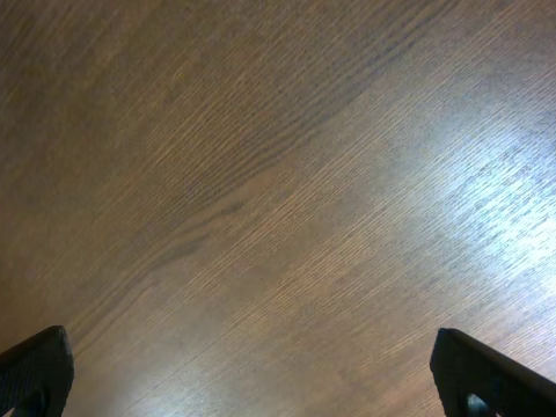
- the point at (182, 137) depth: 26.0 centimeters.
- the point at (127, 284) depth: 30.0 centimeters.
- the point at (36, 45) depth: 23.6 centimeters.
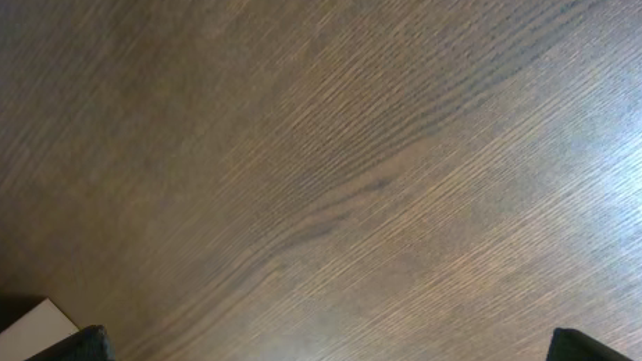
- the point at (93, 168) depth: 31.4 centimeters.
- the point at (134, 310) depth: 35.1 centimeters.
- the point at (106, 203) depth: 32.1 centimeters.
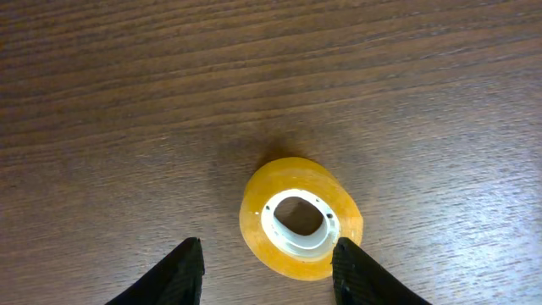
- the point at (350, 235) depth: 12.4 centimeters.
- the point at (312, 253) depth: 13.0 centimeters.
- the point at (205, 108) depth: 13.0 centimeters.
